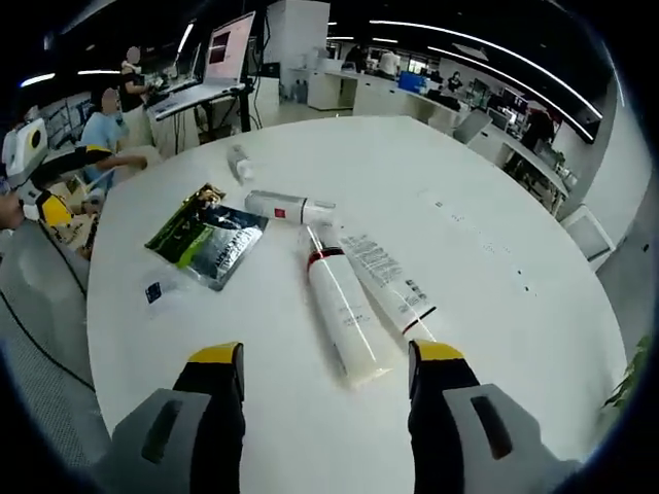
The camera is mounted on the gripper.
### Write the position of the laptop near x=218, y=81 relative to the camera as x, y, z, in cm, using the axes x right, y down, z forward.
(-35.1, -55.0, 49.9)

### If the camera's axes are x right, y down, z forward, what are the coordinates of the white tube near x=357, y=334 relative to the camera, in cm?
(2.6, 6.9, 16.2)

